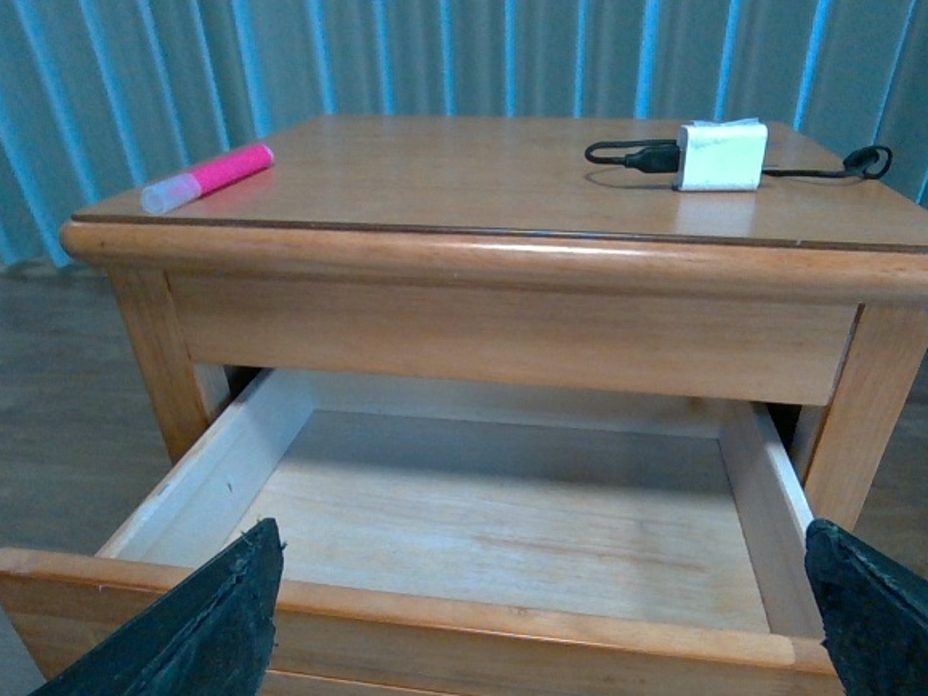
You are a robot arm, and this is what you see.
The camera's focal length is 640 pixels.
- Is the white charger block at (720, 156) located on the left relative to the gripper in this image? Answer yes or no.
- no
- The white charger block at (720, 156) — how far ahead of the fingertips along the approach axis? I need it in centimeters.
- 29.8 cm
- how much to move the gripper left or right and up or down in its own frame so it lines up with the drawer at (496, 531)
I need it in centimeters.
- right: 0.1 cm; down: 21.5 cm
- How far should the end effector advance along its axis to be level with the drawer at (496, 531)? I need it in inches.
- 9.3 in
